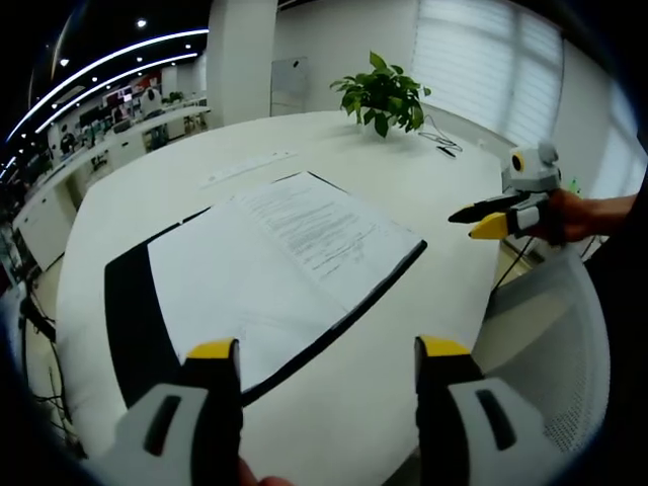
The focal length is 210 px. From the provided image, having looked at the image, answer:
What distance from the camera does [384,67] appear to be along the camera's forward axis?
65.0 centimetres

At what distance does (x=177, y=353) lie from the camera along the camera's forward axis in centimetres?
16.8

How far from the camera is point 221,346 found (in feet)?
0.275

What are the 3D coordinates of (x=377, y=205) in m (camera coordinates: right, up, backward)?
(0.100, 0.076, -0.409)

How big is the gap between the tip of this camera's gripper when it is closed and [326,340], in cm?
10.4

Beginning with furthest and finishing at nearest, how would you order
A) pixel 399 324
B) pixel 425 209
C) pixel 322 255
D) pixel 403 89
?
pixel 403 89
pixel 425 209
pixel 322 255
pixel 399 324

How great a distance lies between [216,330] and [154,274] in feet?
0.483

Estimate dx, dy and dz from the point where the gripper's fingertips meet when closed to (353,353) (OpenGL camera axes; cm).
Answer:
(2.5, -5.7, -8.5)

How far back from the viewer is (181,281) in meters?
0.236

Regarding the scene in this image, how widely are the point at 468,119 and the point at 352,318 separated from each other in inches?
94.98

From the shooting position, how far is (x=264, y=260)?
274mm

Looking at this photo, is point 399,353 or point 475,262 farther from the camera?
point 475,262

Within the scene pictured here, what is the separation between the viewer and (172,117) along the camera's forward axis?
1.559 meters

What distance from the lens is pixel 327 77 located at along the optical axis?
89.48 inches

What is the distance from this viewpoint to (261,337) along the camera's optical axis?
199mm

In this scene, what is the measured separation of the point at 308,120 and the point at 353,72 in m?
1.902

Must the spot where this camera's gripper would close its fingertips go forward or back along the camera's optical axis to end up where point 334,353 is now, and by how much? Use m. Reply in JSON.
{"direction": "forward", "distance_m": 0.084}

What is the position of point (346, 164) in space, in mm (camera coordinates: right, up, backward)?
(55, 213, -548)

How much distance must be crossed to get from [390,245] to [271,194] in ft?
0.771

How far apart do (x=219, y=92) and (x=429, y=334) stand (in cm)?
299.6

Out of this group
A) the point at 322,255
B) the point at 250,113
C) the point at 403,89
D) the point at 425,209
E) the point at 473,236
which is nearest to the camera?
the point at 473,236

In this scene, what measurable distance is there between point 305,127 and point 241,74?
2.146 meters

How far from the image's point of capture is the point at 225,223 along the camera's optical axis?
1.061 feet

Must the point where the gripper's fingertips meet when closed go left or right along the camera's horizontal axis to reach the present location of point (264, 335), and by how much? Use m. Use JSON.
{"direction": "left", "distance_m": 0.067}

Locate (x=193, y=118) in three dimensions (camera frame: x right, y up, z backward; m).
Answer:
(-3.027, 2.841, -3.568)

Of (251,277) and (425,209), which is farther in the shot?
(425,209)

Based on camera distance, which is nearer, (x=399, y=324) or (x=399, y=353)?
(x=399, y=353)
